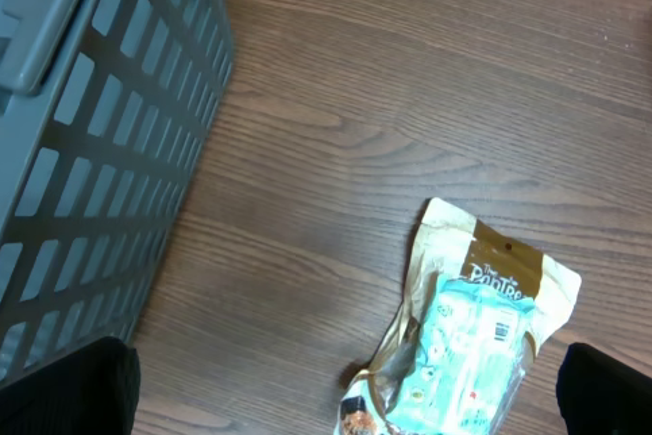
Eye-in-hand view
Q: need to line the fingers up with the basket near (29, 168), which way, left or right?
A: left
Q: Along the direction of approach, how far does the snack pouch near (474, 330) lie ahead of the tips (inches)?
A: approximately 7.5 in
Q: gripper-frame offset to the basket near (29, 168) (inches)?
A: 3.9 in to the left, 0.9 in up, 2.3 in forward
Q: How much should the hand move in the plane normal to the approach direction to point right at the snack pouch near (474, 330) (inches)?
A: 4.1 in to the right, 6.2 in down
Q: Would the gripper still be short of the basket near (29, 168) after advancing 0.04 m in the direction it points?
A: yes
